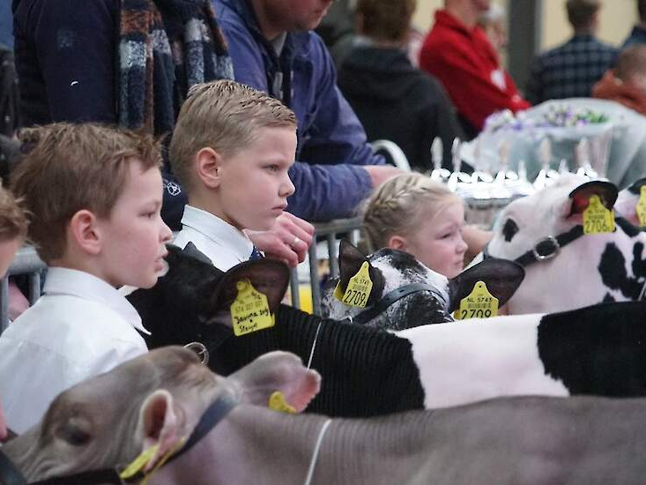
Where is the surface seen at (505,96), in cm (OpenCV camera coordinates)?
(107, -86, 751)

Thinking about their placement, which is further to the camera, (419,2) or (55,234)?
(419,2)

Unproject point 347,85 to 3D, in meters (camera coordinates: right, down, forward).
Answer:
(0.13, -0.84, 6.85)

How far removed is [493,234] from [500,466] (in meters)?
2.14

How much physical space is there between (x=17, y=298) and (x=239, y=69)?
3.16ft

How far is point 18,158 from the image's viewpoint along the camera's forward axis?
3.50 m

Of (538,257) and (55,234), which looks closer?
(55,234)

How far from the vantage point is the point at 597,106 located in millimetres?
6205

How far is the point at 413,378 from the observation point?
2.61m

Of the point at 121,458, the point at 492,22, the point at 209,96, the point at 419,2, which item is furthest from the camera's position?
the point at 419,2

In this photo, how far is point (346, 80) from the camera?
686 cm

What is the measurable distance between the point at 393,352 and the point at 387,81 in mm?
4246

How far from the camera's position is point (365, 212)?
12.4ft

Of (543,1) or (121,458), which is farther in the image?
(543,1)

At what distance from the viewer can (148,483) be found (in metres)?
1.94

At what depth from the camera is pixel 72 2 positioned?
330 centimetres

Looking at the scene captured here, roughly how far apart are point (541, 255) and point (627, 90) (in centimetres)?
374

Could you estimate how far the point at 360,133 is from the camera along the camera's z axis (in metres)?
4.51

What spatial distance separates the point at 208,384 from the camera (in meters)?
2.02

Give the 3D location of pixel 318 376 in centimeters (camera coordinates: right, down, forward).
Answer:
(-1, 23, 219)

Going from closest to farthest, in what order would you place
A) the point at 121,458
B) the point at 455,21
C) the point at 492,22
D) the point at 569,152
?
1. the point at 121,458
2. the point at 569,152
3. the point at 455,21
4. the point at 492,22

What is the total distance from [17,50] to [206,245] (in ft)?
2.93

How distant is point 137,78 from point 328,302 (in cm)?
75
